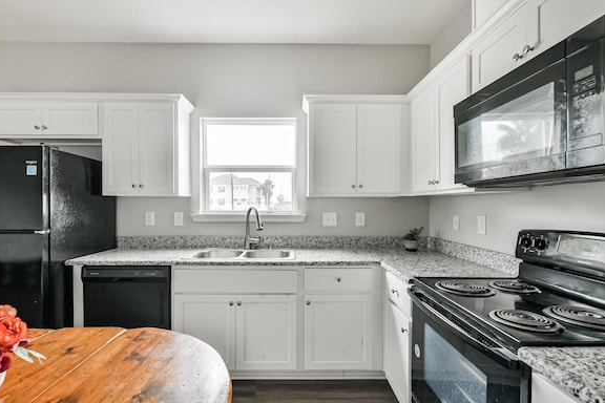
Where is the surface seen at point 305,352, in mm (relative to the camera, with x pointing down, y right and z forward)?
(1060, 16, 2298)

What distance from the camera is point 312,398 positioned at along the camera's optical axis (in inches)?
84.5

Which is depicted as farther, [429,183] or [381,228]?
[381,228]

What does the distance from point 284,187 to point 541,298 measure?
6.89ft

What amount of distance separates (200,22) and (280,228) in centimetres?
181

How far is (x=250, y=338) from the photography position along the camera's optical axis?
2273 mm

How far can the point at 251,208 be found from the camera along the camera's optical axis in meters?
2.82

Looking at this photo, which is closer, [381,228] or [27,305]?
[27,305]

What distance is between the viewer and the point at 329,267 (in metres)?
2.32

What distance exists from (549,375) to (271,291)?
1.71m

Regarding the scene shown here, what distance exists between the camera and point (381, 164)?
2704 millimetres

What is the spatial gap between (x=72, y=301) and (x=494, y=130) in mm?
2753

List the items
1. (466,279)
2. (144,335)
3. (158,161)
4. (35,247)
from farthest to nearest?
1. (158,161)
2. (35,247)
3. (466,279)
4. (144,335)

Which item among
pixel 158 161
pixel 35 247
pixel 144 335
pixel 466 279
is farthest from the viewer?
pixel 158 161

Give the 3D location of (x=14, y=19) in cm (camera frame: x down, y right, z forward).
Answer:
(-144, -229, 257)

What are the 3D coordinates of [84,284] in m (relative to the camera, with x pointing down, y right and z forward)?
(0.58, -1.52, 2.23)

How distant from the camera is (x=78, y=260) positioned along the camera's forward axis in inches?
87.9

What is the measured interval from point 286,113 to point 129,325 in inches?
82.8

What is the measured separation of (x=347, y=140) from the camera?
268 centimetres

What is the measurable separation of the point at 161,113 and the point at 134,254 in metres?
1.13

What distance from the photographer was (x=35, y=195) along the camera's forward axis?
204 cm

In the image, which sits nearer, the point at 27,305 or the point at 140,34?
the point at 27,305

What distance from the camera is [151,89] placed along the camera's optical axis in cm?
296
